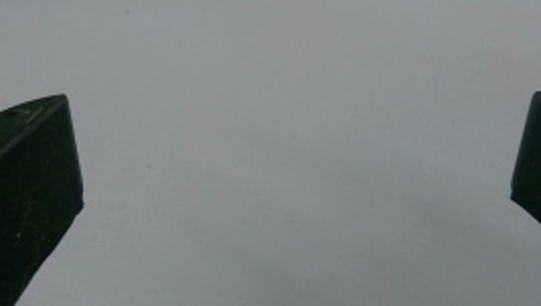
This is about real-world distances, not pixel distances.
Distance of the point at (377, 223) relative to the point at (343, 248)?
18 millimetres
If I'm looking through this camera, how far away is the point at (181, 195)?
196 millimetres
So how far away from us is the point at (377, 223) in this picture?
181 millimetres
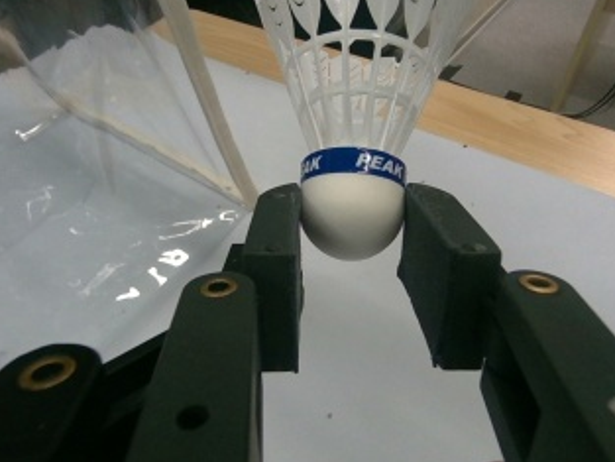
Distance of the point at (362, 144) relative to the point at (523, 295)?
51 millimetres
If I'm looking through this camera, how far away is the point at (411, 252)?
99 millimetres
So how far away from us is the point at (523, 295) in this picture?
69 millimetres
